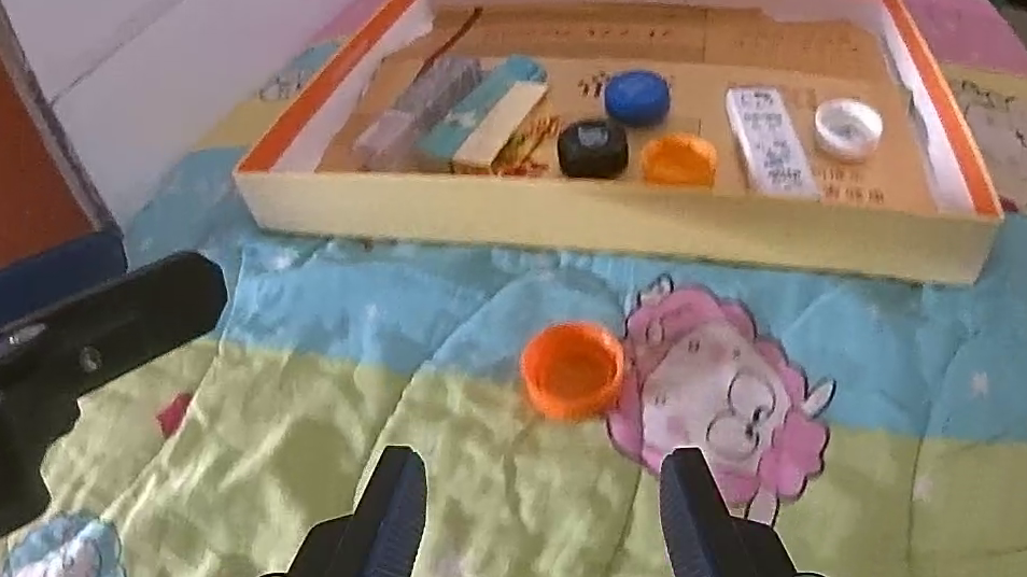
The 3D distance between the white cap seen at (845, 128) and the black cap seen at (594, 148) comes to 111 mm.
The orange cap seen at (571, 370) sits 205 mm from the camera.
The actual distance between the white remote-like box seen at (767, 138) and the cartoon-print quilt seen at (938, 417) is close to 133 mm.
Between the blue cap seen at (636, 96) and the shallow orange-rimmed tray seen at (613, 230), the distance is 85 mm.
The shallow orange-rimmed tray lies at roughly 231 mm from the camera.
